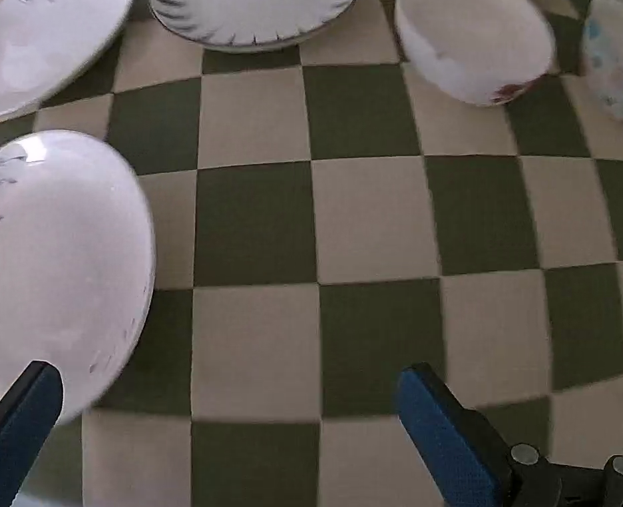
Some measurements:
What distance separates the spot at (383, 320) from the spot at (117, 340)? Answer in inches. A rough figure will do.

6 in

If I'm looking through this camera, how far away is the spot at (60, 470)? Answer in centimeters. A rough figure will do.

21 cm

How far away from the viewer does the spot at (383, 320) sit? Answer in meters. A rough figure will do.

0.23 m

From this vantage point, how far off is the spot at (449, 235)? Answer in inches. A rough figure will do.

10 in

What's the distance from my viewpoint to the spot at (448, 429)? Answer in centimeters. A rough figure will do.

9 cm

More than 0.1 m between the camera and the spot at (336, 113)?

yep

